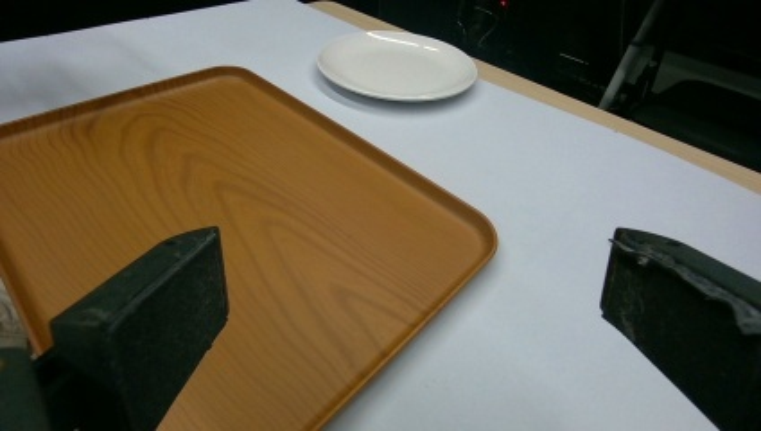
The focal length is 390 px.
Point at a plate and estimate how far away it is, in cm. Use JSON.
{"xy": [397, 63], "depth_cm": 51.1}
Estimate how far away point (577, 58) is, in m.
1.733
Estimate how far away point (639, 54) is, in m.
1.350
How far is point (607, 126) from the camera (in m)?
0.480
